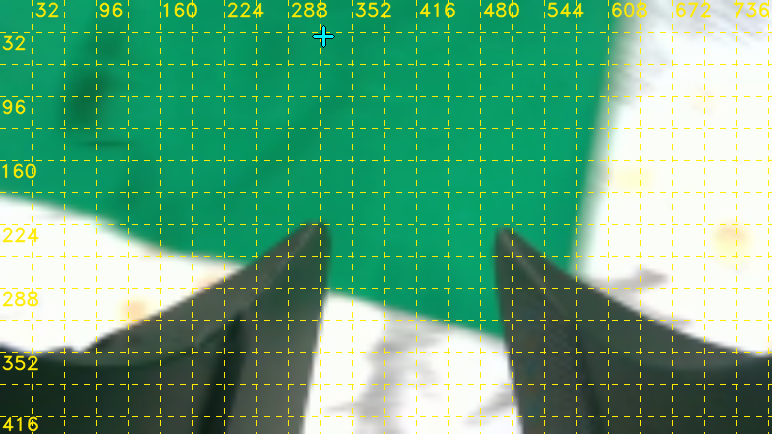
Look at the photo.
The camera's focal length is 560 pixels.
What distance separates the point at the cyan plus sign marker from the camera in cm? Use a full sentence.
Looking through the camera, the point at the cyan plus sign marker is about 24 cm away.
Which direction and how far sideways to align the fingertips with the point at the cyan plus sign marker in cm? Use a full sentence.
For the fingers to line up with the point at the cyan plus sign marker, the hand should shift 4 cm left.
